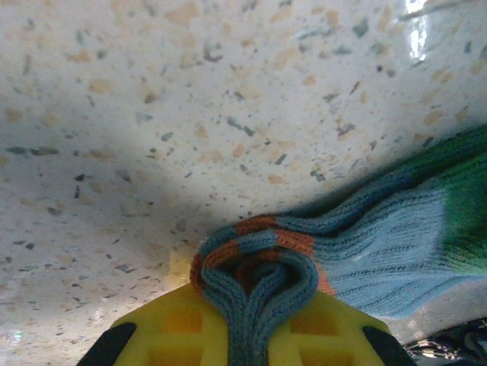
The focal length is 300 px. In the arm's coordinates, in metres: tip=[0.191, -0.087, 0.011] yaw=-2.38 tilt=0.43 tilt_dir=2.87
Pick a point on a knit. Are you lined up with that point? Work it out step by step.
Knit: at (405, 239)
Going straight down, the gripper lands at: (243, 273)
Error right in the image ≈ 0.043 m
Error up in the image ≈ 0.023 m
Image right, in the arm's axes = (cos(yaw), sin(yaw)) = (cos(-2.38), sin(-2.38)) = (-0.724, -0.690)
Image up, in the arm's axes = (-sin(yaw), cos(yaw)) = (0.690, -0.724)
Move = error right × image right + error up × image up = 0.043 × (-0.724, -0.690) + 0.023 × (0.690, -0.724) = (-0.015, -0.046) m
Goal = tip + move = (0.191, -0.087) + (-0.015, -0.046) = (0.176, -0.133) m
Distance to move = √((-0.015)² + (-0.046)²) = 0.048 m
Lined up (within 0.02 m)? 0.048 ≥ 0.02, so no
